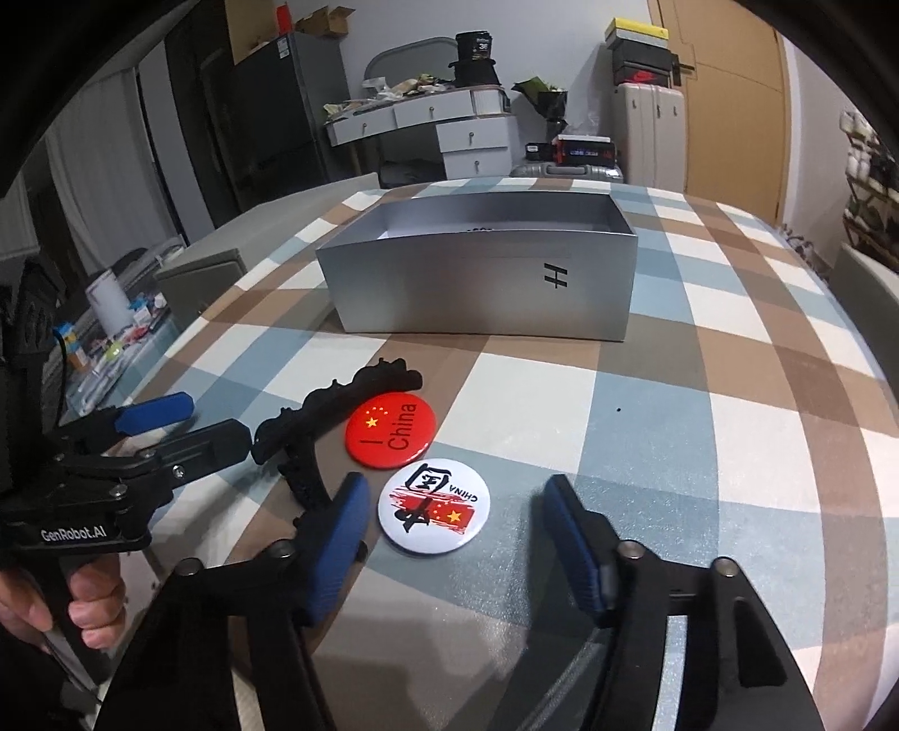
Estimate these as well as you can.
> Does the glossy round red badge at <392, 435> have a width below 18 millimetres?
Nope
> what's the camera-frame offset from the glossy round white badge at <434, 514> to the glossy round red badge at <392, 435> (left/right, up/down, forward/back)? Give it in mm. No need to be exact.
20 millimetres to the left; 25 millimetres up; 31 millimetres forward
